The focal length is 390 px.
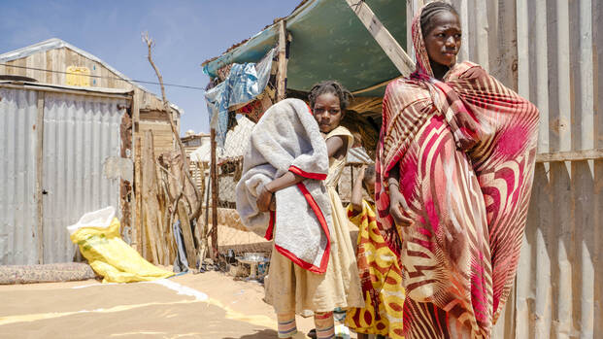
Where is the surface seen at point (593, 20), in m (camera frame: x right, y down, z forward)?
(1.39, -0.71, 1.85)

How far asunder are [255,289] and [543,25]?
4.12 metres

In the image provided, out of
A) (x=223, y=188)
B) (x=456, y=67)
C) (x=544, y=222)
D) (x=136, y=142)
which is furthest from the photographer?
(x=223, y=188)

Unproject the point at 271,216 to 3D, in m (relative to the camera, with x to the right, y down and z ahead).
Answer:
(-0.18, 0.28, 2.29)

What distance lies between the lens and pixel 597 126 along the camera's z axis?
183 centimetres

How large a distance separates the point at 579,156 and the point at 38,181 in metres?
6.81

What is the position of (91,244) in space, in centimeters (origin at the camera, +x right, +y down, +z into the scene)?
(-312, 111, 577)

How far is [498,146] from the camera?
1.54 m

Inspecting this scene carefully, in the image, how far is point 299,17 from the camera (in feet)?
14.6

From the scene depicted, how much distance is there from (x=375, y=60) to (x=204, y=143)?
15709 mm

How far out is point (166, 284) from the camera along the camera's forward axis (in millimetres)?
5297

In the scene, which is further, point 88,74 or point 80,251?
point 88,74

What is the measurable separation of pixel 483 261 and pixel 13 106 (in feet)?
22.5

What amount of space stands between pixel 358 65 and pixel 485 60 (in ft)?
11.2

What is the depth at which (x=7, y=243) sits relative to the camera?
19.2 feet

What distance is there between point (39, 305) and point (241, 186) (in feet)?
11.3

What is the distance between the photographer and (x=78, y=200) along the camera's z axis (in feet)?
20.4

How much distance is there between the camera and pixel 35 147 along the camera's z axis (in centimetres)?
602

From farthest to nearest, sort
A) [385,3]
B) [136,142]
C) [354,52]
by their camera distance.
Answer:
[136,142] → [354,52] → [385,3]

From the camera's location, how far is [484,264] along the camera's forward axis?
4.72 feet

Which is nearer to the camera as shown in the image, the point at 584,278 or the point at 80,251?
the point at 584,278

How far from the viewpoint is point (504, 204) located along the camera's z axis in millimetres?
1510

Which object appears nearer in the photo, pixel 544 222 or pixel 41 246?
pixel 544 222
